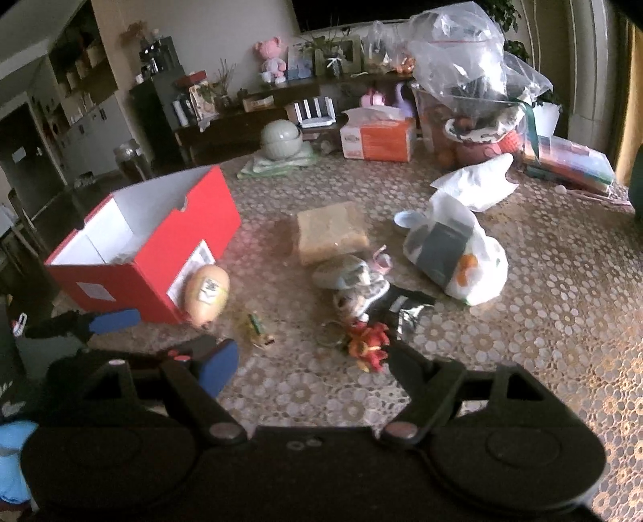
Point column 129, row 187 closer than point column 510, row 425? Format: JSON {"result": false}
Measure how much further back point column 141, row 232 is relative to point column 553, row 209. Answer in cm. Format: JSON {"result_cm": 19.3}
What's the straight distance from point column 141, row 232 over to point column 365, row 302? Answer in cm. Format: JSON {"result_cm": 49.6}
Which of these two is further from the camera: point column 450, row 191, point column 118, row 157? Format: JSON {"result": "point column 118, row 157"}
